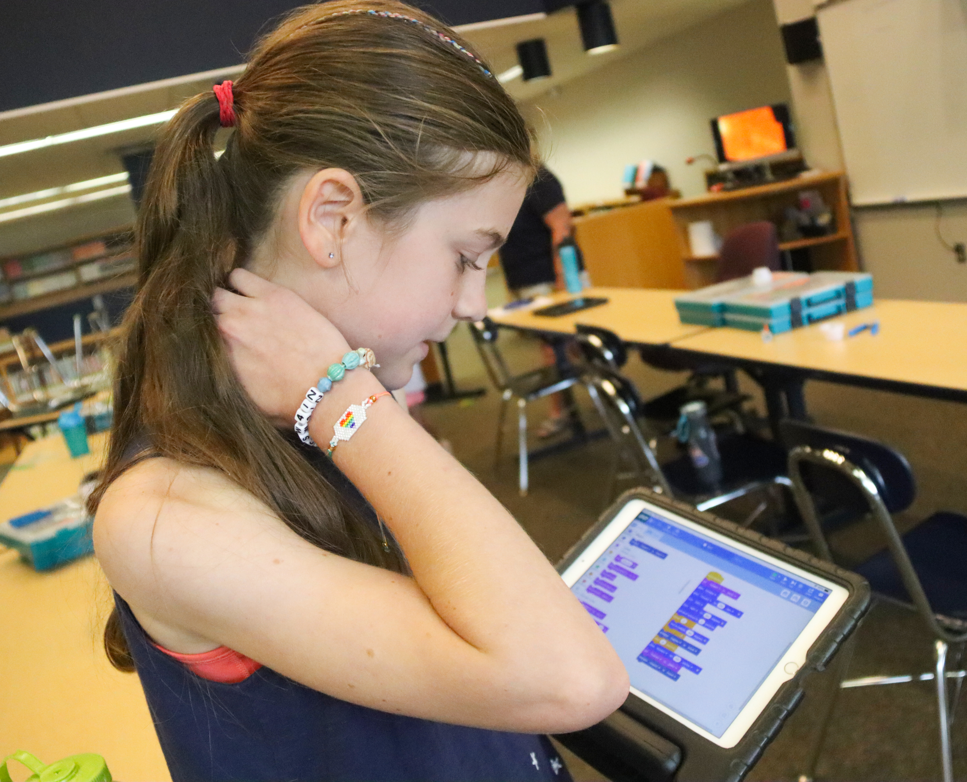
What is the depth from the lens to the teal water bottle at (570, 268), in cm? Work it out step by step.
Edges: (565, 237), (576, 292)
True size parallel to the image plane ≈ 30.2 cm
Size in pixels = √((576 − 565)² + (292 − 237)²) = 56 px
Focal length ≈ 800 px
Depth = focal length × true size / size in pixels = 800 × 30.2 / 56 = 431.4 cm
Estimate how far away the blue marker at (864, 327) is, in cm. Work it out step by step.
Edges: (847, 332), (879, 327)
True size parallel to the image plane ≈ 9.6 cm
Size in pixels = √((879 − 847)² + (332 − 327)²) = 32 px
Depth = focal length × true size / size in pixels = 800 × 9.6 / 32 = 240.0 cm
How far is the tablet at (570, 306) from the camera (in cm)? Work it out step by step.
Edges: (537, 315), (603, 297)
True size parallel to the image plane ≈ 33.3 cm
Size in pixels = √((603 − 537)² + (315 − 297)²) = 68 px
Depth = focal length × true size / size in pixels = 800 × 33.3 / 68 = 391.8 cm
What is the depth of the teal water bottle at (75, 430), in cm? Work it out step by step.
Edges: (74, 404), (84, 454)
True size parallel to the image plane ≈ 18.6 cm
Size in pixels = √((84 − 74)² + (454 − 404)²) = 51 px
Depth = focal length × true size / size in pixels = 800 × 18.6 / 51 = 291.8 cm
